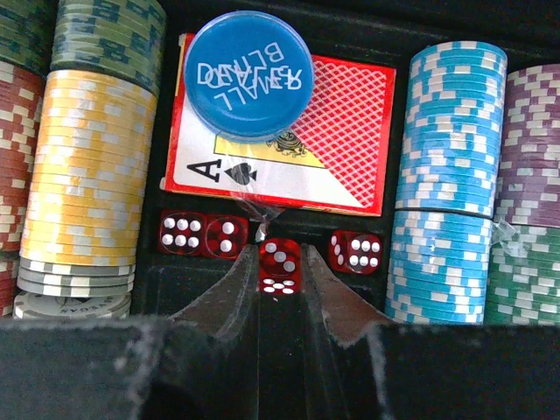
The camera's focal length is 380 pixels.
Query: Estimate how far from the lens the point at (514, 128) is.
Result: About 16.0 cm
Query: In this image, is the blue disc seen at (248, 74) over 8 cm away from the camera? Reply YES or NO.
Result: YES
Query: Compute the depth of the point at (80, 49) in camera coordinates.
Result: About 13.1 cm
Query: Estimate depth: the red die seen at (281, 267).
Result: About 14.8 cm
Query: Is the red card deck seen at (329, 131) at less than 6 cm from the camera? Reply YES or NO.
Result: NO
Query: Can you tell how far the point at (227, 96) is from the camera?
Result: About 14.5 cm
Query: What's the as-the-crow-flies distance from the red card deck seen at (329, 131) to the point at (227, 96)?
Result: About 4.4 cm
